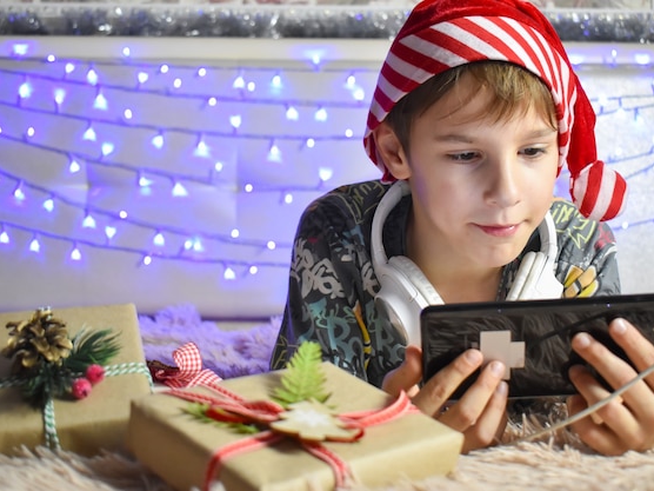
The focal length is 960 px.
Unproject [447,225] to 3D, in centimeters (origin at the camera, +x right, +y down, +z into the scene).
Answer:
(14, -2, 109)

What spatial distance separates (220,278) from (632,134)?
92cm

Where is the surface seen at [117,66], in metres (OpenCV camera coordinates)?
(-0.42, -0.36, 1.94)

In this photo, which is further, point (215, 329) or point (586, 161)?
point (215, 329)

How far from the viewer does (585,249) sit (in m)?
1.23

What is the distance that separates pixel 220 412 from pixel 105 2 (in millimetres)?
1451

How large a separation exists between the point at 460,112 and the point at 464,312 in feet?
0.93

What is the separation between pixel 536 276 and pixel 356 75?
950mm

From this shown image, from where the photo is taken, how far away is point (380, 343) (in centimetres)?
120

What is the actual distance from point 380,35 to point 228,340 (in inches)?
29.5

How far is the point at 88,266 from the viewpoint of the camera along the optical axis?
1.95 m

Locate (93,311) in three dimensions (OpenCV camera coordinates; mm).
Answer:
(-247, 70, 1021)

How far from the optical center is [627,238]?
2048 mm

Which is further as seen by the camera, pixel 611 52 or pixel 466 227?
pixel 611 52

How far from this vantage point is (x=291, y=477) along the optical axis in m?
0.67

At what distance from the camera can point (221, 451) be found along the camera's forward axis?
70 cm

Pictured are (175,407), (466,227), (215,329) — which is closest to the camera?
(175,407)

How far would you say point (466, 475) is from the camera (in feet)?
2.55

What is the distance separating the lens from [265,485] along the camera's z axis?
2.14 ft

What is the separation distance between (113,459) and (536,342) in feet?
1.27

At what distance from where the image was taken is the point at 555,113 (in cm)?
108

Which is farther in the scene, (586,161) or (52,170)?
(52,170)

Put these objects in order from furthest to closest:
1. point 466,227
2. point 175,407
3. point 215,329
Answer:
point 215,329 > point 466,227 > point 175,407
